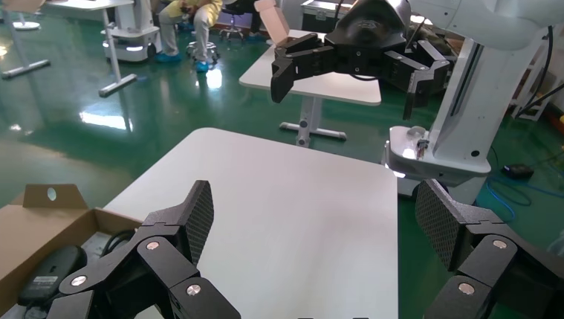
Can you see whether the box near 21,233 or pixel 258,124 is farther from the camera?
[A] pixel 258,124
[B] the box near 21,233
Answer:
A
Please tell me the depth of pixel 105,131 as seen from the camera.
[A] 14.0ft
[B] 7.7ft
Answer:
B
Give the depth of pixel 116,160 relative to the camera.
[A] 6.8ft
[B] 2.0ft
[C] 3.7ft
[D] 1.1ft
Answer:
A
